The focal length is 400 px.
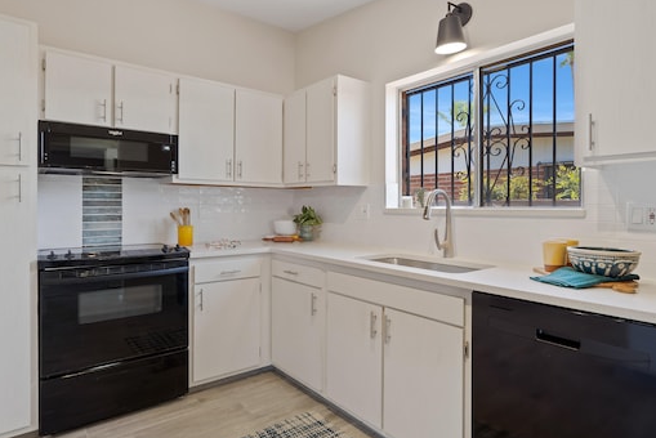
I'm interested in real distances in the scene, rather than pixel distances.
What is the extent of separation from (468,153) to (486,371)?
4.78 feet

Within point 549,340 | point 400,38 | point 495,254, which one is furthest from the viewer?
point 400,38

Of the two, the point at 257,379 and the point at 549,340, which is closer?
the point at 549,340

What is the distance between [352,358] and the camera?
90.1 inches

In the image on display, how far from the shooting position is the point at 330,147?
293 cm

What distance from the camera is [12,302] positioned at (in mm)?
1962

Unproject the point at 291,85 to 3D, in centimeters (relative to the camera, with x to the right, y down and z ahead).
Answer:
(-35, -128, 377)

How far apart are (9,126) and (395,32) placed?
2471 mm

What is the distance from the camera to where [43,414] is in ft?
6.72

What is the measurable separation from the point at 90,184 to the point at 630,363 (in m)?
2.95

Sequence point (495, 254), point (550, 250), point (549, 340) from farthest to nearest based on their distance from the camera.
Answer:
point (495, 254)
point (550, 250)
point (549, 340)

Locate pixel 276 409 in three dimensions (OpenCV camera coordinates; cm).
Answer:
(-32, 117, 248)

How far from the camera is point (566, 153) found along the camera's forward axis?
7.32ft

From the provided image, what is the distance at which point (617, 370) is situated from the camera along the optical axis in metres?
1.32

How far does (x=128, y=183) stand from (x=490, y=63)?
254 cm

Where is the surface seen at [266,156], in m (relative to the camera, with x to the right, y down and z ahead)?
(-0.52, -0.52, 3.25)

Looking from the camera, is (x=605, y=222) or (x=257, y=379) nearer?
(x=605, y=222)

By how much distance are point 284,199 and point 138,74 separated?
1637mm

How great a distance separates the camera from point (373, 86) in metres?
3.04

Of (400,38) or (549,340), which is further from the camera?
(400,38)

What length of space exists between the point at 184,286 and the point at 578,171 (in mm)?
2347

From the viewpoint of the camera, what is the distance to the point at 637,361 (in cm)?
128

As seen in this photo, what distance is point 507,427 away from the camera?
1609 mm
